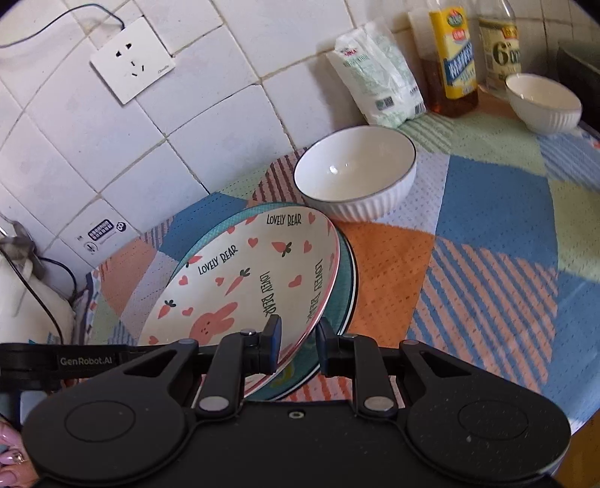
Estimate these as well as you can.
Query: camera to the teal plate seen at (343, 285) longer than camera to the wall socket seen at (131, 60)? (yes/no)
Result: No.
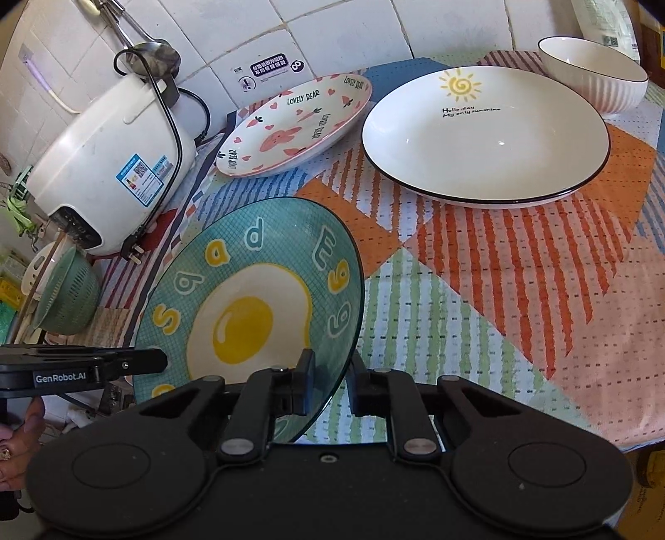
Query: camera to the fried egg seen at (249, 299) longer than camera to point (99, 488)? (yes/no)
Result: Yes.
